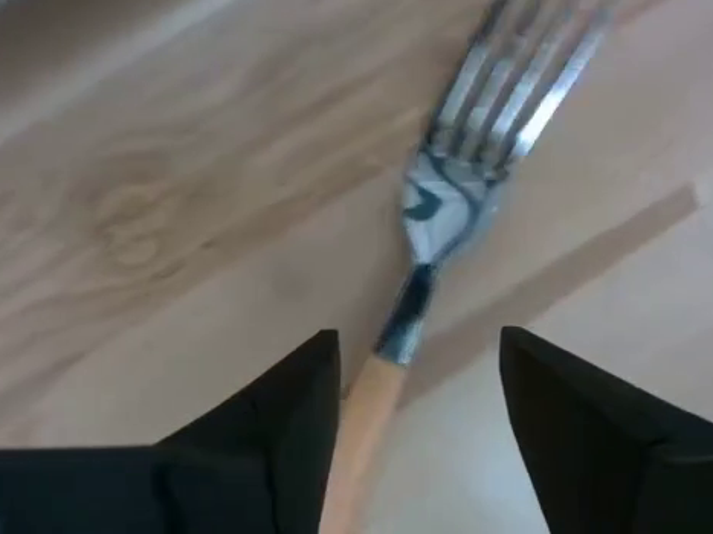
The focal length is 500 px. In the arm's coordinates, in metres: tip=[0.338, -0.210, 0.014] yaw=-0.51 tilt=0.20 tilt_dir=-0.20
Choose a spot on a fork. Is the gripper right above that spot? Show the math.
Fork: pixel (538, 38)
Going straight down, the gripper lands at: (410, 336)
Offset right in the image: about 0.028 m
Offset up in the image: about 0.066 m
Image right, in the arm's axes = (cos(yaw), sin(yaw)) = (cos(-0.51), sin(-0.51)) = (0.873, -0.488)
Image up, in the arm's axes = (-sin(yaw), cos(yaw)) = (0.488, 0.873)
Move = offset right * image right + offset up * image up = 0.028 * (0.873, -0.488) + 0.066 * (0.488, 0.873) = (0.057, 0.044) m
Target = tip + move = (0.338, -0.210) + (0.057, 0.044) = (0.395, -0.166) m
Length of the move = sqrt(0.057^2 + 0.044^2) = 0.072 m
Lined up (within 0.02 m)? 0.072 >= 0.02, so no
